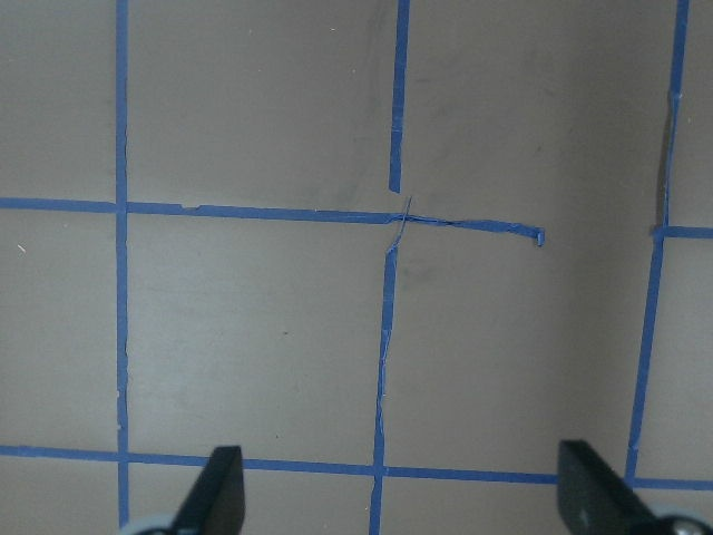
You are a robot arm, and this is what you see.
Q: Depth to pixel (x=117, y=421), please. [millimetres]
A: 488 millimetres.
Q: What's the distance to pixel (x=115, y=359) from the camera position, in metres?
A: 0.481 metres.
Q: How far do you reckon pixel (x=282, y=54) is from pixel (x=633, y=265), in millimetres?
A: 360 millimetres.
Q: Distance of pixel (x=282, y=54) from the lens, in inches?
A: 17.5 inches.
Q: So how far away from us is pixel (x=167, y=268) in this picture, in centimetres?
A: 46.9 centimetres.
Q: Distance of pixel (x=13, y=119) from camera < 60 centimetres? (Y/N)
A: Y.
